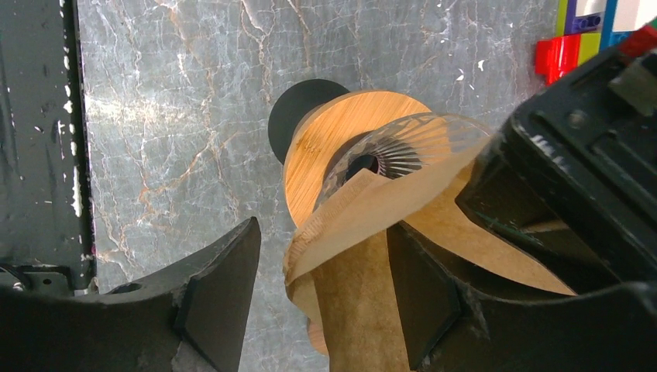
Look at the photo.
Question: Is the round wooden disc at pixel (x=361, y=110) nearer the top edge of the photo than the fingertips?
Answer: yes

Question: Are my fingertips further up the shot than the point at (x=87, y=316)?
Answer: yes

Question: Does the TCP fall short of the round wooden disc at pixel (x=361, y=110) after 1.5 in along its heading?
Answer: yes

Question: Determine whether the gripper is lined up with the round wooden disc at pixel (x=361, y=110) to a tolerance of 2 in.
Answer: yes

